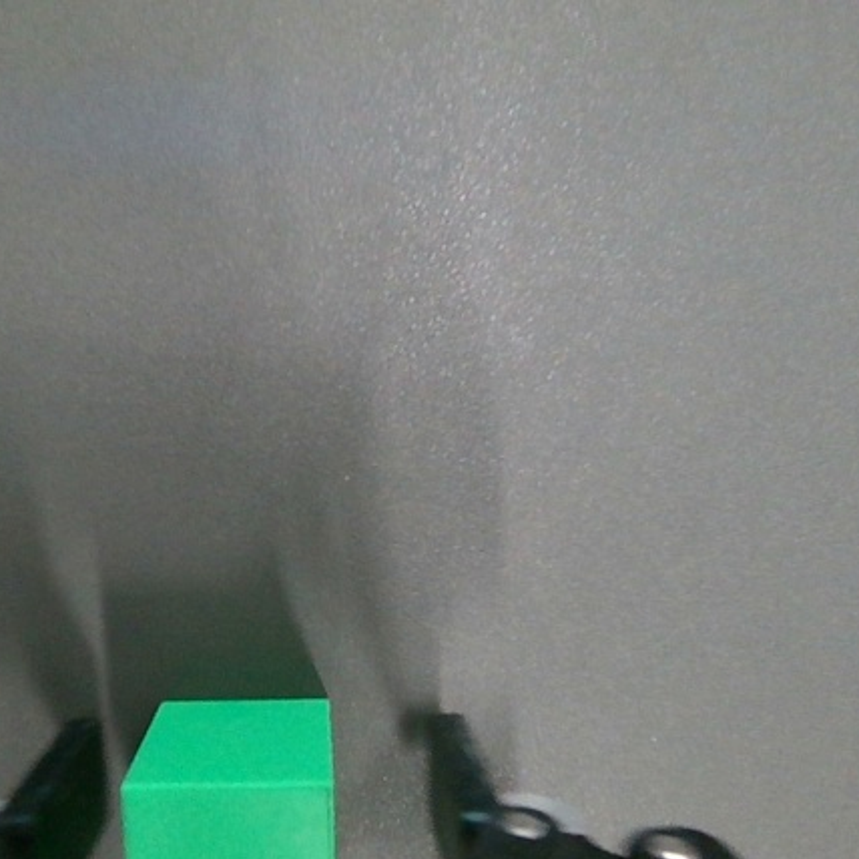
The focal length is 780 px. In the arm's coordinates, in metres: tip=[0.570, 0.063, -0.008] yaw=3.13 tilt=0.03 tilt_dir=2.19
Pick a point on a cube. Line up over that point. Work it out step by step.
Cube: pixel (233, 843)
Going straight down, the gripper lands at: (268, 784)
Offset right in the picture ≈ -0.004 m
Offset up in the picture ≈ 0.011 m (measured in the arm's xy plane; from this camera angle, the point appears below the landing spot)
Picture right, in the arm's axes = (cos(yaw), sin(yaw)) = (cos(3.13), sin(3.13)) = (-1.000, 0.012)
Picture up, in the arm's axes = (-sin(yaw), cos(yaw)) = (-0.012, -1.000)
Move = offset right · picture right + offset up · picture up = -0.004 · (-1.000, 0.012) + 0.011 · (-0.012, -1.000) = (0.004, -0.011) m
Goal = tip + move = (0.570, 0.063) + (0.004, -0.011) = (0.574, 0.052) m
Length of the move = √(0.004² + (-0.011)²) = 0.012 m
Lined up to begin with (within 0.02 m)? 0.012 < 0.02, so yes
